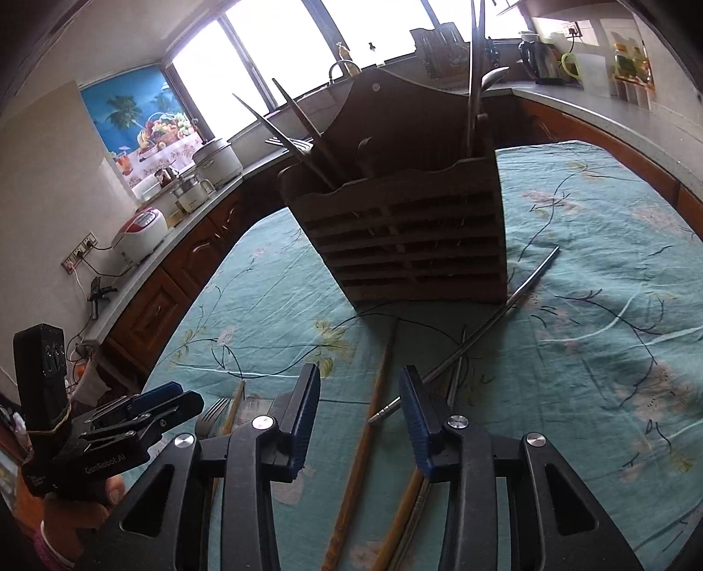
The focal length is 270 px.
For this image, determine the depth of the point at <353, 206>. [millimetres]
161
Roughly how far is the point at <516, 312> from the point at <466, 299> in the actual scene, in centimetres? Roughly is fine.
4
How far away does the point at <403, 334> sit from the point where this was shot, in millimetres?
199
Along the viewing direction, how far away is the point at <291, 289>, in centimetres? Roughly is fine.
30
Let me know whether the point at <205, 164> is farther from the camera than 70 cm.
Yep
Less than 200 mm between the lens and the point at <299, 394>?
Yep
